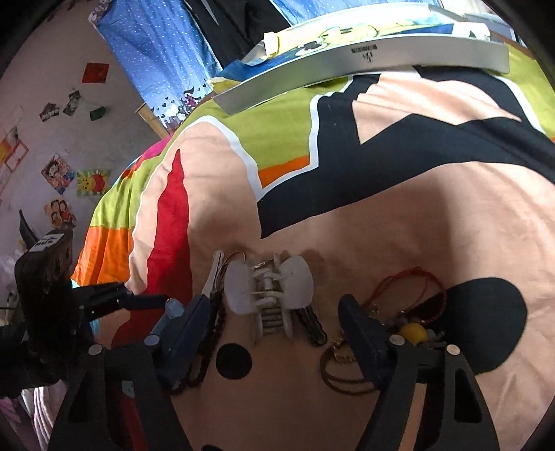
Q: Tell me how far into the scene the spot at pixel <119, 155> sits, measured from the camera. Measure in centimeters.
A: 166.1 cm
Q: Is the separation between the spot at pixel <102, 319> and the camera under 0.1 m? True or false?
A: false
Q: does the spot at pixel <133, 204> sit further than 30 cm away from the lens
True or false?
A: true
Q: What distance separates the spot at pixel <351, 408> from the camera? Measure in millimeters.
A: 84 mm
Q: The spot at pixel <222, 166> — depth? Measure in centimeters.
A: 22.2 cm
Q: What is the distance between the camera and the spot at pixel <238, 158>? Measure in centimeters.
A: 20.8 cm
